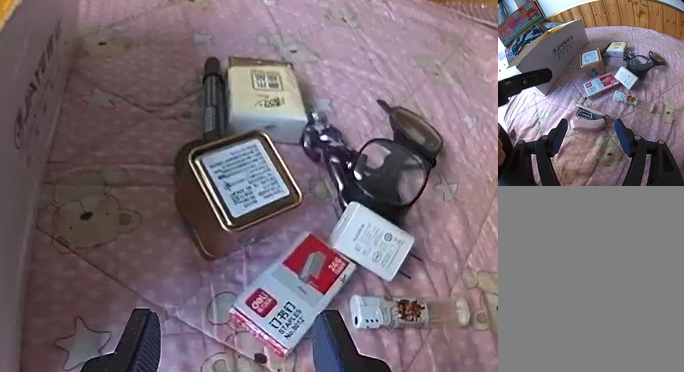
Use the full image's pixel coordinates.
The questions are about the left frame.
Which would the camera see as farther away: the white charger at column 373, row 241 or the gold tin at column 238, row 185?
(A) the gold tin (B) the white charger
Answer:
(B) the white charger
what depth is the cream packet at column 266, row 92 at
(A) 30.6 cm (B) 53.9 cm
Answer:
(A) 30.6 cm
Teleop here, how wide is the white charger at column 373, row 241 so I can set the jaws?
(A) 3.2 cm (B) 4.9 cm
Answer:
(A) 3.2 cm
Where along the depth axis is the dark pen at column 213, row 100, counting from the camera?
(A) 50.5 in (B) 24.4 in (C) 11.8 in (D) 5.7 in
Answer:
(C) 11.8 in
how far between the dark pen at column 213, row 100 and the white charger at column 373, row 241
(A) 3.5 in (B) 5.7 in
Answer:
(B) 5.7 in
